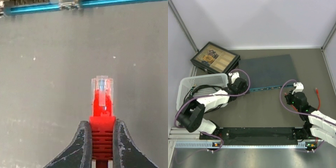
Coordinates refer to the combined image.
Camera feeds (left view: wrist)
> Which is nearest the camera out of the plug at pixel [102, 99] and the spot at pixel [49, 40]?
the plug at pixel [102, 99]
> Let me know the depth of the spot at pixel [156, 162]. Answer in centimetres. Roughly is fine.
17 centimetres
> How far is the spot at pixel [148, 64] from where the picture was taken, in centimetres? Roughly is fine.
18 centimetres
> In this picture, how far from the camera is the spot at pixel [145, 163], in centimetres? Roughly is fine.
9 centimetres
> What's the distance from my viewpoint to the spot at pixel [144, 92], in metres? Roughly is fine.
0.18 metres
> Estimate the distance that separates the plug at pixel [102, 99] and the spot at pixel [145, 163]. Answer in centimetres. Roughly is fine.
6 centimetres
